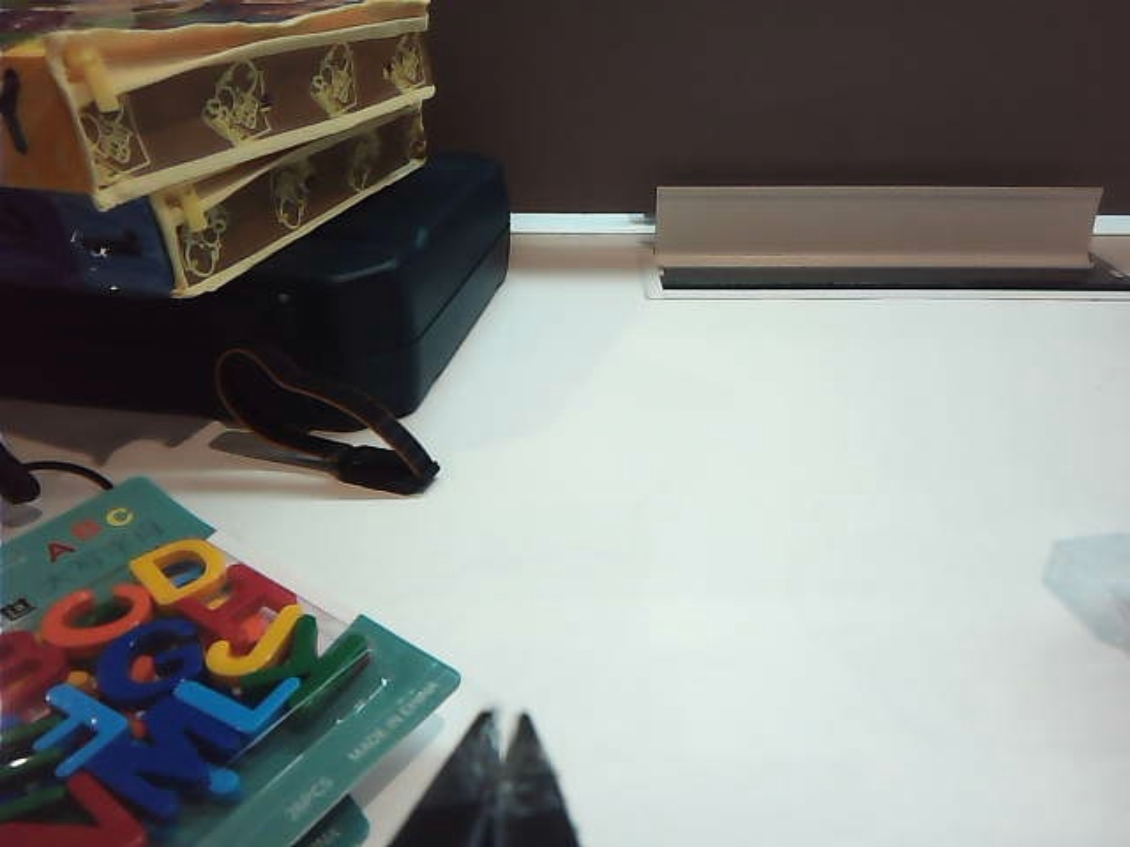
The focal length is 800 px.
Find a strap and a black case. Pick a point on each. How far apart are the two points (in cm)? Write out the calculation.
Strap: at (256, 378), depth: about 40.5 cm
Black case: at (371, 300), depth: about 40.5 cm
Difference in the image plane: about 7.0 cm
Depth difference = 40.5 - 40.5 = 0.0 cm
Distance = sqrt(difference in the image plane^2 + depth difference^2) = sqrt(7.0^2 + 0.0^2) = 7.0 cm
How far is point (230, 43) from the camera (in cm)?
35.7
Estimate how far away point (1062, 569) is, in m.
0.343
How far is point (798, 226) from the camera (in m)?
0.678
